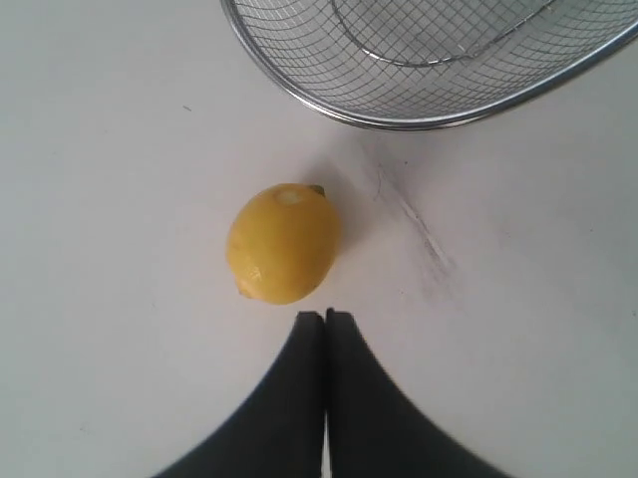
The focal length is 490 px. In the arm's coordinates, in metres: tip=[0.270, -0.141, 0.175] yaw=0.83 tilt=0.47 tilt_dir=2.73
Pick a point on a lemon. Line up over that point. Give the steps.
Lemon: at (283, 244)
Where the gripper would land: (365, 295)
Offset right in the image ≈ -0.036 m
Offset up in the image ≈ 0.028 m
Image right, in the arm's axes = (cos(yaw), sin(yaw)) = (cos(0.83), sin(0.83)) = (0.675, 0.738)
Image up, in the arm's axes = (-sin(yaw), cos(yaw)) = (-0.738, 0.675)
Move = offset right × image right + offset up × image up = -0.036 × (0.675, 0.738) + 0.028 × (-0.738, 0.675) = (-0.045, -0.008) m
Goal = tip + move = (0.270, -0.141) + (-0.045, -0.008) = (0.225, -0.149) m
Length of the move = √((-0.045)² + (-0.008)²) = 0.046 m
Lined up already (within 0.02 m)? 0.046 ≥ 0.02, so no
